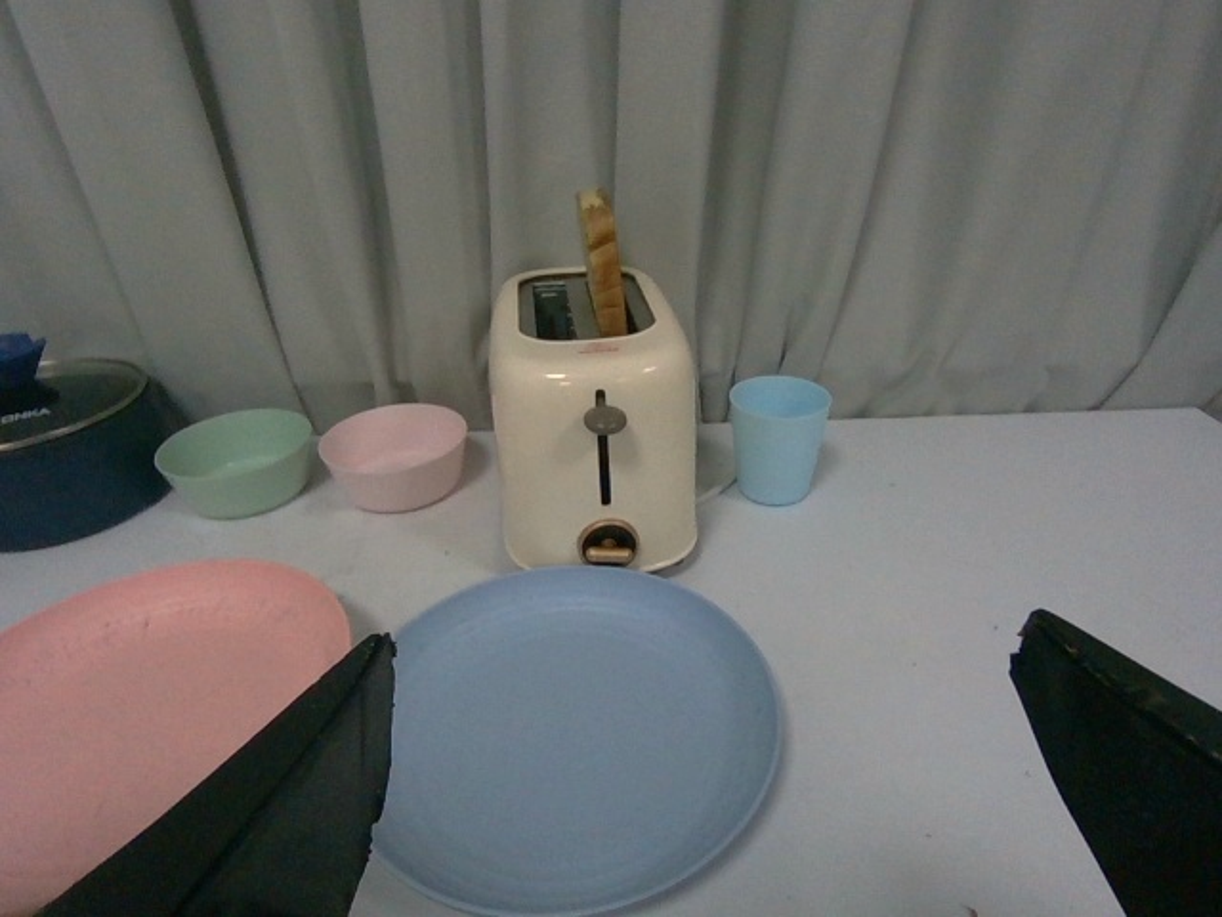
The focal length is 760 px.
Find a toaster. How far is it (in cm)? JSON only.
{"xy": [592, 411], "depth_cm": 43.7}
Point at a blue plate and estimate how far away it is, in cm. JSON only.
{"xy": [587, 726], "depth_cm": 41.3}
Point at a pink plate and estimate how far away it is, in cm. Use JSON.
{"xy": [142, 679], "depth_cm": 44.7}
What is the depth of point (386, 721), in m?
0.097
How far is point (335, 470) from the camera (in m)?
0.588
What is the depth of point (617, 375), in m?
0.450
